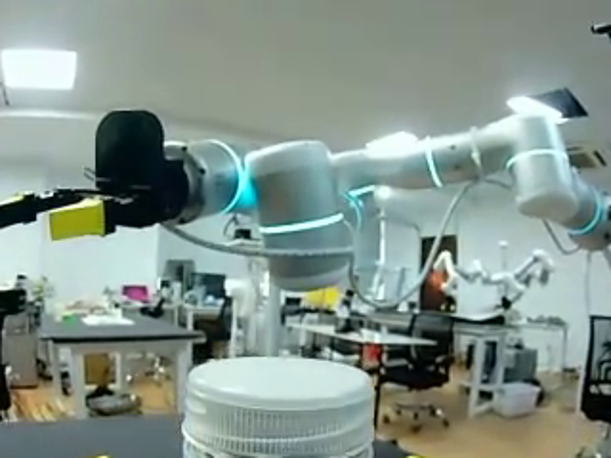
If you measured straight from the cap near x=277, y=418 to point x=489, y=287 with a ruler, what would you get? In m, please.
Approximately 4.692 m.

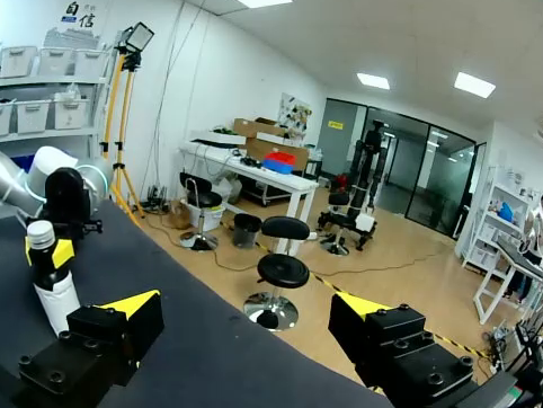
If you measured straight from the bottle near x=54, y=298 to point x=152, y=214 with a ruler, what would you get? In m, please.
Approximately 2.404 m.

